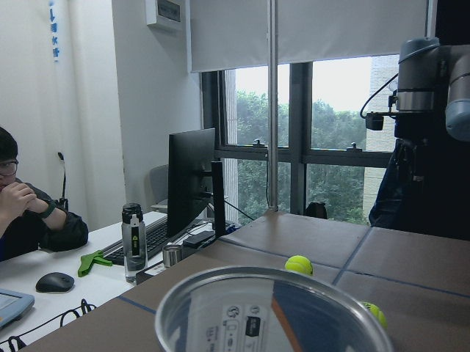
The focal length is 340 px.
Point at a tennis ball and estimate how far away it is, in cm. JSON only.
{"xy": [297, 263], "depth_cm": 79.3}
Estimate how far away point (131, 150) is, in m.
2.420
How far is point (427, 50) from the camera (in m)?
0.635
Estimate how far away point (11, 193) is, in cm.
106.7
